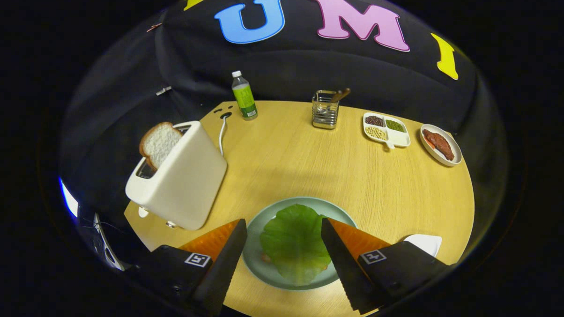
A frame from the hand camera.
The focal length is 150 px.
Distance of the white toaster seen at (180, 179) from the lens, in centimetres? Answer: The white toaster seen at (180, 179) sits about 21.8 centimetres away.
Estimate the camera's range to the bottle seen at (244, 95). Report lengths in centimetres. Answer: I'd say 47.2 centimetres.
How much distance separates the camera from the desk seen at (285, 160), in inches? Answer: About 15.1 inches.
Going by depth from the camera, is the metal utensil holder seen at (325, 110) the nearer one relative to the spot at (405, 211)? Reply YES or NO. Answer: NO
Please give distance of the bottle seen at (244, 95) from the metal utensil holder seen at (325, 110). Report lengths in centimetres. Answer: Straight line: 27.4 centimetres.
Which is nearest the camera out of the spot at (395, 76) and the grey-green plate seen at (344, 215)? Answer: The grey-green plate seen at (344, 215) is nearer.
